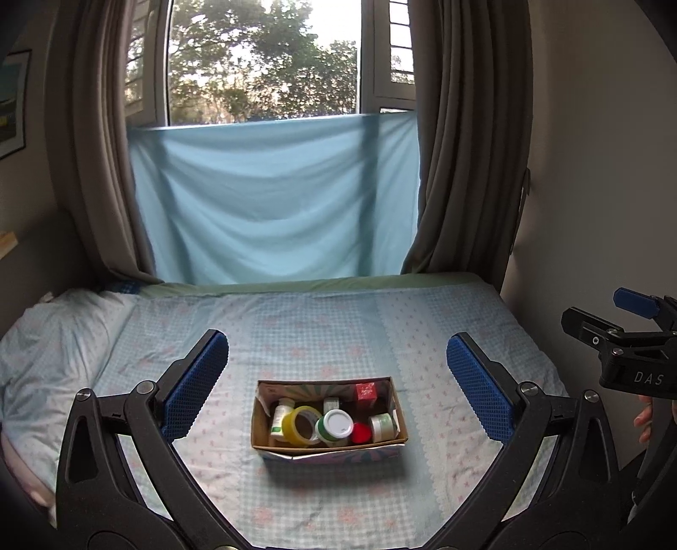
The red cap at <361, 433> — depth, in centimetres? approximately 48.1 centimetres
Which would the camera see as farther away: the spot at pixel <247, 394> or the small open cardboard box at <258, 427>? the spot at pixel <247, 394>
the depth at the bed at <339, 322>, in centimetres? approximately 82.9 centimetres
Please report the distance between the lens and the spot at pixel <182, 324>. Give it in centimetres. approximately 77.5 centimetres
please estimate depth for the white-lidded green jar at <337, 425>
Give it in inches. approximately 18.3 inches
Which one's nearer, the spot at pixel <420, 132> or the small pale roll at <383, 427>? the small pale roll at <383, 427>
